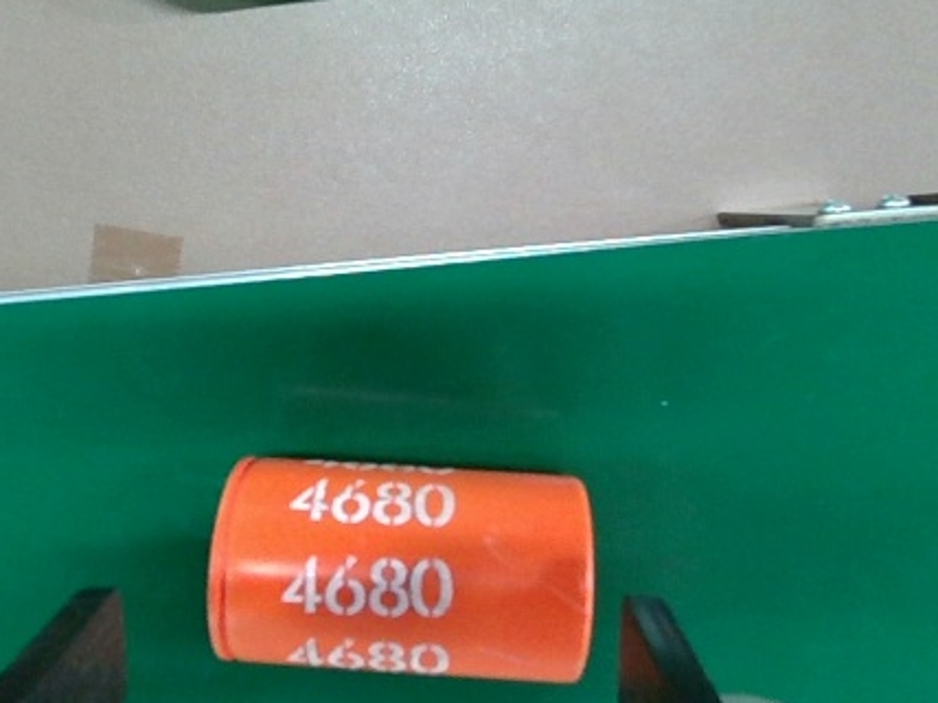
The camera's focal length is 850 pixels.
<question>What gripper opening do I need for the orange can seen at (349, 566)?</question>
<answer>The orange can seen at (349, 566): about 4.3 cm.</answer>
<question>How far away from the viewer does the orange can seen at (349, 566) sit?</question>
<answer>The orange can seen at (349, 566) sits about 17.5 cm away.</answer>
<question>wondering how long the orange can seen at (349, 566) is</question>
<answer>7.9 cm.</answer>
